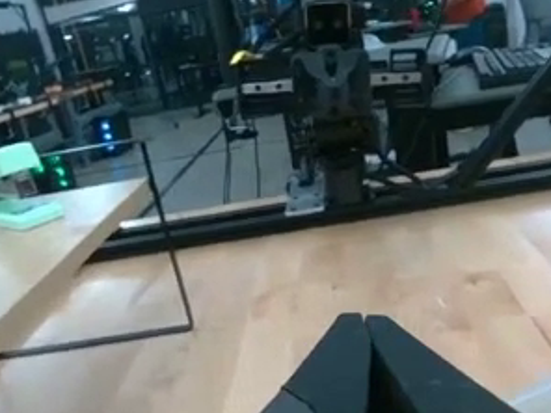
Prompt: Say which is more distant from the camera: the surface at (168, 30) or the surface at (425, 369).
Response: Of the surface at (168, 30) and the surface at (425, 369), the more distant from the viewpoint is the surface at (168, 30).

Prompt: I want to know how far the surface at (77, 216) is from the camera. A rough figure will do.
Response: The camera depth at the surface at (77, 216) is 429 millimetres.

Prompt: Compute the depth of the surface at (514, 66) in camera coordinates. A rough figure will do.
Response: The distance from the camera to the surface at (514, 66) is 1105 millimetres.

Prompt: The surface at (362, 395) vs the surface at (21, 49): is the first one farther from the camera?
Response: no

Prompt: Give me the depth of the surface at (67, 28). A rough figure will do.
Response: Seen from the camera, the surface at (67, 28) lies at a depth of 4840 millimetres.

